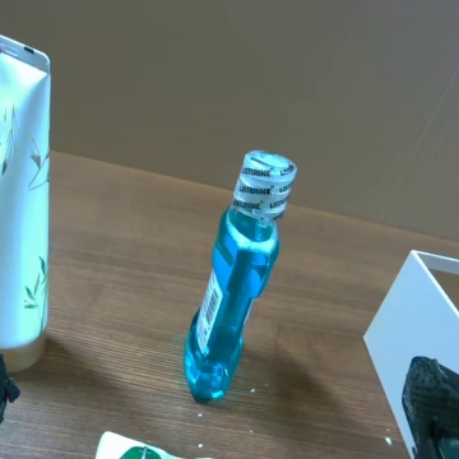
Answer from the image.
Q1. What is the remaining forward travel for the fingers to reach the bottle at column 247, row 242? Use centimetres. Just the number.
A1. 14.0

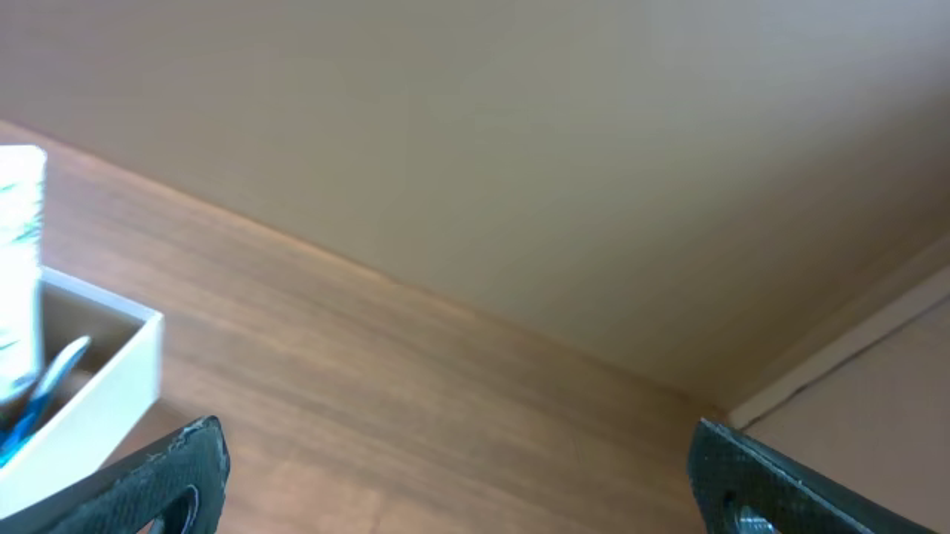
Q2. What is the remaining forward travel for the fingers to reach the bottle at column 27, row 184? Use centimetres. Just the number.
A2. 19.0

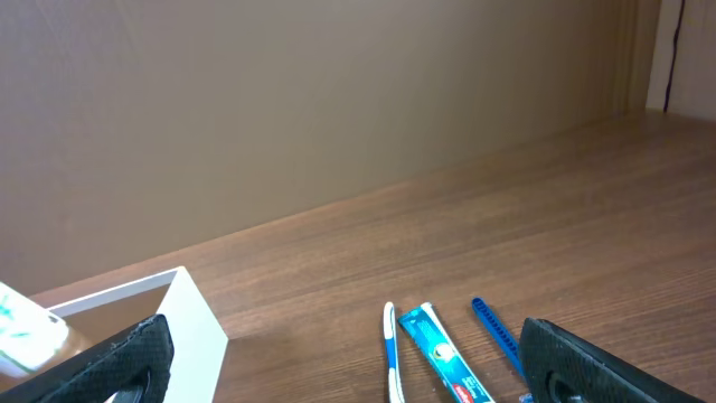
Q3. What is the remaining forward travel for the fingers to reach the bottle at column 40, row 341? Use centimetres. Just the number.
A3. 14.1

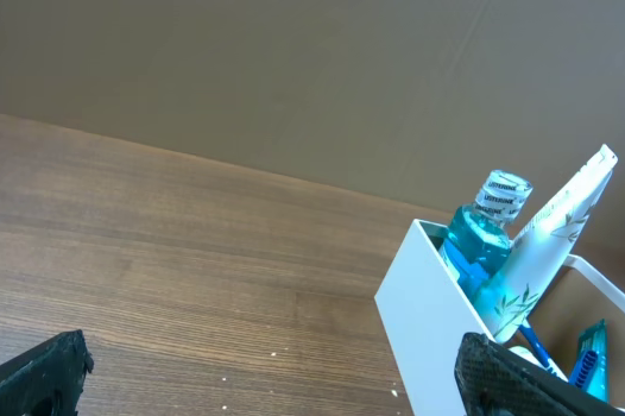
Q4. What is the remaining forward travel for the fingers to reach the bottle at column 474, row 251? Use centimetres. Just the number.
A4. 19.5

